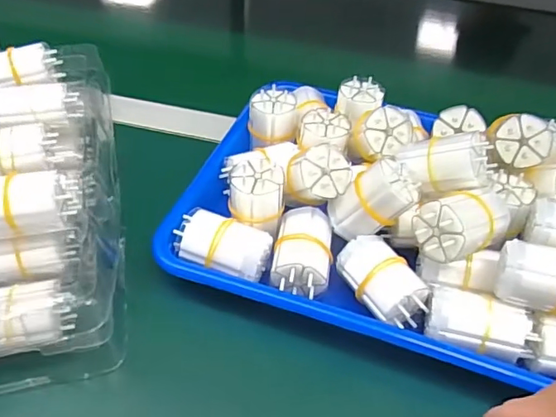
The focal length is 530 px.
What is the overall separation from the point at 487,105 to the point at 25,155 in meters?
1.797

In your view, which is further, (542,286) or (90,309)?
(90,309)

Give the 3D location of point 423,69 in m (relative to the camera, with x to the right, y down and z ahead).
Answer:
(0.521, -0.497, 1.905)

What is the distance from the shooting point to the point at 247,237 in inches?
14.33

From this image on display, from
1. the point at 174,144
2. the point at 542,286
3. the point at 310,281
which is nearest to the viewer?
the point at 542,286

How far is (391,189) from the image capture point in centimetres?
34.3

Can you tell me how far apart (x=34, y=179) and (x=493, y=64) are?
174.0cm

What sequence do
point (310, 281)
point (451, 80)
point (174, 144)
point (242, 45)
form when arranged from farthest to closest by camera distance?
point (451, 80)
point (242, 45)
point (174, 144)
point (310, 281)

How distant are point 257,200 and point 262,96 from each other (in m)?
0.113

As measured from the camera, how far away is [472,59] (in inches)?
71.08

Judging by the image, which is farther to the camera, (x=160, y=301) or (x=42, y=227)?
(x=160, y=301)

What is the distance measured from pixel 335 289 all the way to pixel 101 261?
165 mm

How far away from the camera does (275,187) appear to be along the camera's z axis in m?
0.366

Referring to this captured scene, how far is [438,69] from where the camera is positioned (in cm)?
188.2

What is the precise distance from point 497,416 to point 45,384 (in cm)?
25.6

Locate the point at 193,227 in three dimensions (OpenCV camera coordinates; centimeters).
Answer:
(-5.8, 1.3, 36.7)

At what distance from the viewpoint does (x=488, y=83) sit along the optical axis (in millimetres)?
1811

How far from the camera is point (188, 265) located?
0.364m

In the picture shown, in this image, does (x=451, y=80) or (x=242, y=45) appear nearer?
(x=242, y=45)

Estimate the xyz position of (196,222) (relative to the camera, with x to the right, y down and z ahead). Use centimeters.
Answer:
(-5.6, 1.0, 36.9)

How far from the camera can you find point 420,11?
1.803m

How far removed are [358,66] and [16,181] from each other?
1.699 m

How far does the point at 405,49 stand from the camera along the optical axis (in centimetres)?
190.2
